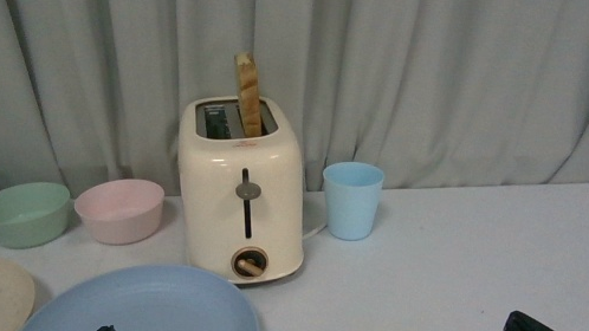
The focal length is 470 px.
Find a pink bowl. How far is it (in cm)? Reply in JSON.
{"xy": [134, 200], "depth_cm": 68.4}
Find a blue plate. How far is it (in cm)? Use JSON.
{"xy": [186, 324], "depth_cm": 47.9}
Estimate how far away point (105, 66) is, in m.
0.619
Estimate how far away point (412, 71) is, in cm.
62.4
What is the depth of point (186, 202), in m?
0.501
